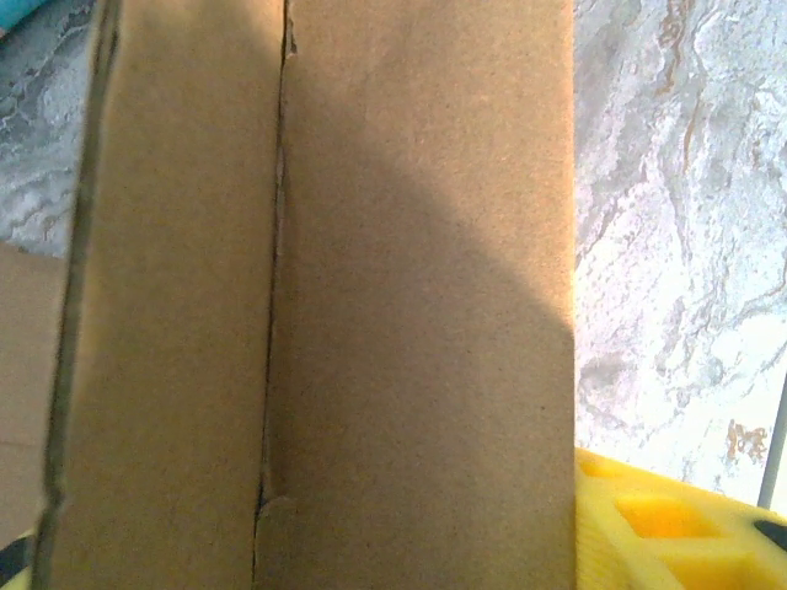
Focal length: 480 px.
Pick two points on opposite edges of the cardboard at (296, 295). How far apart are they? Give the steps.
Physical span ≈ 6.2 cm
Opposite edges: (67, 295), (571, 295)
Span in the image = 571 - 67 = 504 px
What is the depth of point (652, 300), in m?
0.227
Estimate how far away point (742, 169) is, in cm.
22.8
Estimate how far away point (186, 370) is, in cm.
5.3
